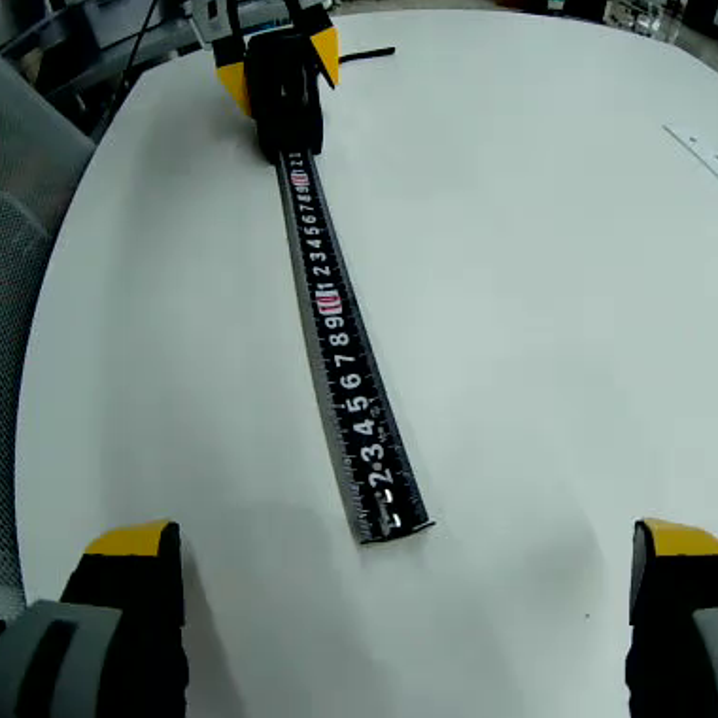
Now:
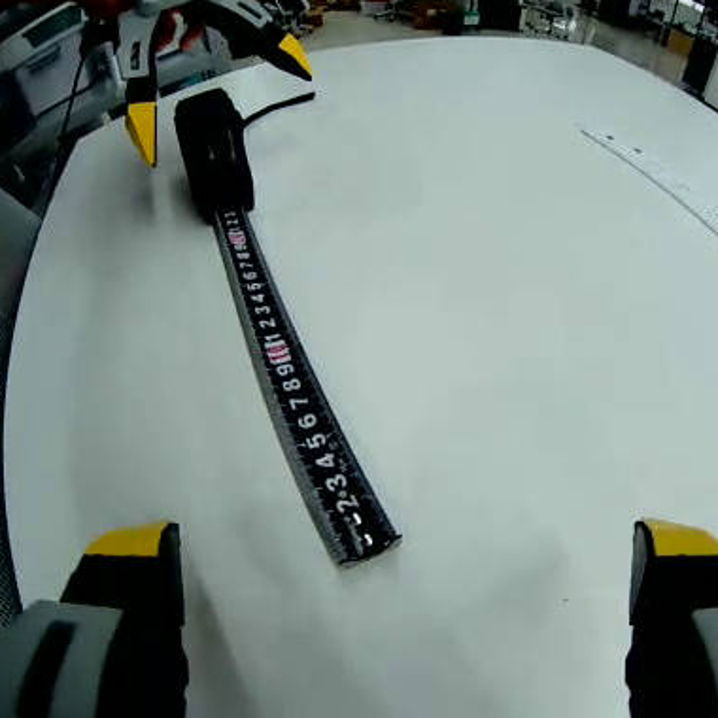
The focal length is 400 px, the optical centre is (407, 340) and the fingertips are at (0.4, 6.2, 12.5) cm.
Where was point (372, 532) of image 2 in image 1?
[402, 512]
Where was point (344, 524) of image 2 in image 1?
[374, 499]
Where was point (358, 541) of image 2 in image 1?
[385, 520]
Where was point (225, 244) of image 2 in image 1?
[287, 185]
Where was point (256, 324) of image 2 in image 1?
[309, 270]
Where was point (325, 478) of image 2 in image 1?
[361, 447]
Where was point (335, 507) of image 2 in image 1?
[366, 479]
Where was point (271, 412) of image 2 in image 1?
[312, 366]
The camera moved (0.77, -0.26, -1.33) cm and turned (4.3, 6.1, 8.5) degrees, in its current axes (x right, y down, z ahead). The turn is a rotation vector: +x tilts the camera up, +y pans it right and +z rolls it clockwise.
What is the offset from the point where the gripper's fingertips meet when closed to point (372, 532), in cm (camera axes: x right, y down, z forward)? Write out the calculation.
In image 1: (402, 512)
Lens distortion: too large to triangulate
Depth: about 13.4 cm
Right of the camera: about -1.3 cm
Down from the camera: about 7.0 cm
From the fingertips = (right, down, depth) - fingertips = (-1.3, 7.0, 13.4) - (0.4, 6.2, 12.5) = (-1.7, 0.8, 0.9) cm
If I closed now, would that point be between the fingertips? maybe
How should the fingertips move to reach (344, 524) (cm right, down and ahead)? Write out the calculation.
In image 1: (374, 499)
Lens distortion: too large to triangulate
Depth: about 13.6 cm
Right of the camera: about -2.3 cm
Down from the camera: about 6.8 cm
From the fingertips = (right, down, depth) - fingertips = (-2.3, 6.8, 13.6) - (0.4, 6.2, 12.5) = (-2.7, 0.6, 1.1) cm
If I closed now, would that point be between the fingertips? maybe
